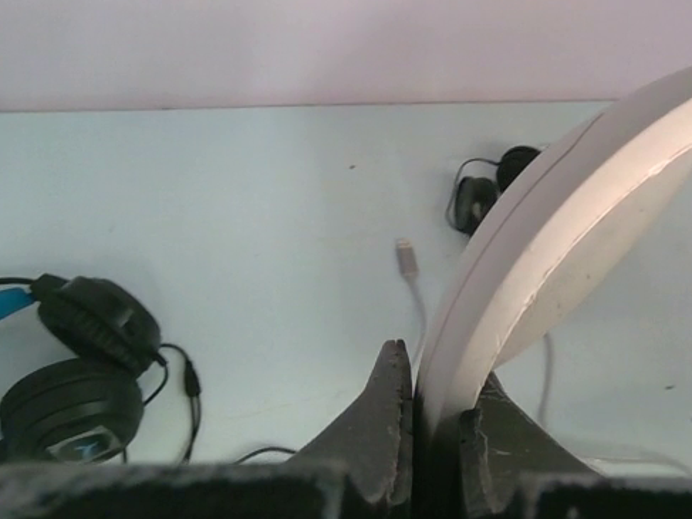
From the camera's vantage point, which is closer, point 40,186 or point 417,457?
point 417,457

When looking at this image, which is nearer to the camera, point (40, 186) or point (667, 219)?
point (40, 186)

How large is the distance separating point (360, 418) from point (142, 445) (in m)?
0.53

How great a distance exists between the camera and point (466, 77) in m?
0.82

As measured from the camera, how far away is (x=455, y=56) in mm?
788

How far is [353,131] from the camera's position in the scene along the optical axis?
805 mm

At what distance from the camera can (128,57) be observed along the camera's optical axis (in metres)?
0.73

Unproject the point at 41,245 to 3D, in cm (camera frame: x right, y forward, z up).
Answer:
(-30.3, 68.0, 1.3)

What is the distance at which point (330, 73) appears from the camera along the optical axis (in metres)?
0.79

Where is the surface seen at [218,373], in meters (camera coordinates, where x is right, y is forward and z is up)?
(-0.121, 0.617, -0.111)

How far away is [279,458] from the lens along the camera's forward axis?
0.57m

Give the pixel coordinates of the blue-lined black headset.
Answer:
[0, 377]

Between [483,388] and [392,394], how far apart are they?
0.02 meters

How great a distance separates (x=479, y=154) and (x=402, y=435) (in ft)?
2.46

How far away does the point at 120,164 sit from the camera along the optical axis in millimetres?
744

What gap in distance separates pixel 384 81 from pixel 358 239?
23.2cm

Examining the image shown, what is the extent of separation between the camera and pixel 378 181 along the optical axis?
0.76 meters

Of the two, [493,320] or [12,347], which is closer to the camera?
[493,320]
